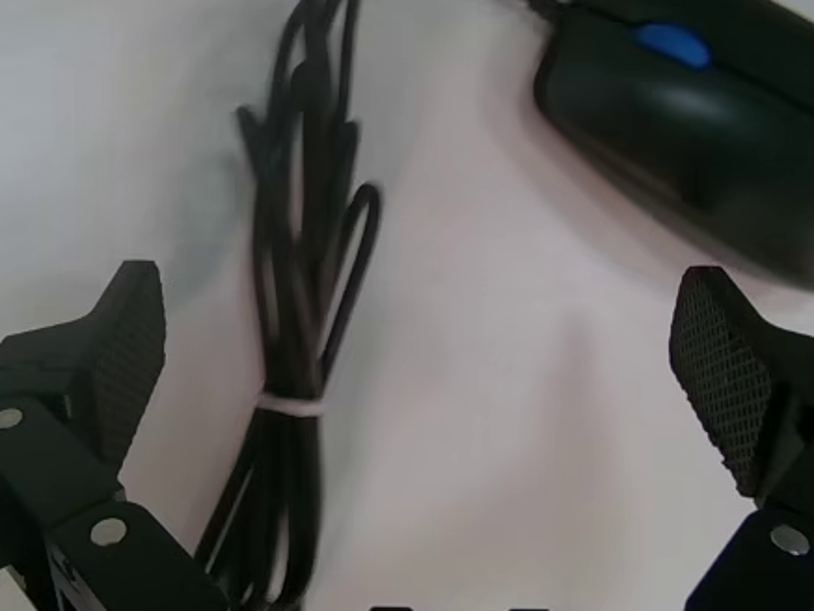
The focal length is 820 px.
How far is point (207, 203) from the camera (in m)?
0.186
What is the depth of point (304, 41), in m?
0.192
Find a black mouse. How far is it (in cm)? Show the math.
Location: (716, 101)
Opposite edges: (669, 224), (804, 18)
Size in pixels = √((804 − 669)² + (224 − 18)²) = 246 px
True size ≈ 6.0 cm
Distance = focal length × true size ÷ size in pixels = 820 × 6.0 ÷ 246 = 20.0 cm
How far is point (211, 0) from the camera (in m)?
0.189
